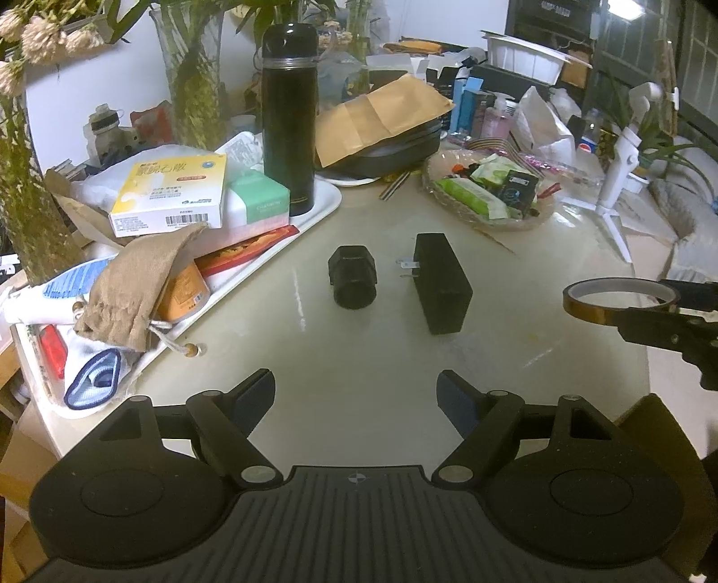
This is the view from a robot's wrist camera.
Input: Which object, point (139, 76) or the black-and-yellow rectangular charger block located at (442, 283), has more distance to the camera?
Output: point (139, 76)
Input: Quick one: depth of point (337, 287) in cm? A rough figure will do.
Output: 29
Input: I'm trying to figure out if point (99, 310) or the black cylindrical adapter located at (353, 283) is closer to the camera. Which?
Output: point (99, 310)
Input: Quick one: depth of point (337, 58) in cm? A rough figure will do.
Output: 60
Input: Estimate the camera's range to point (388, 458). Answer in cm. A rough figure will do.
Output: 22
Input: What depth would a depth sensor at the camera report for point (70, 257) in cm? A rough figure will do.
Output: 29
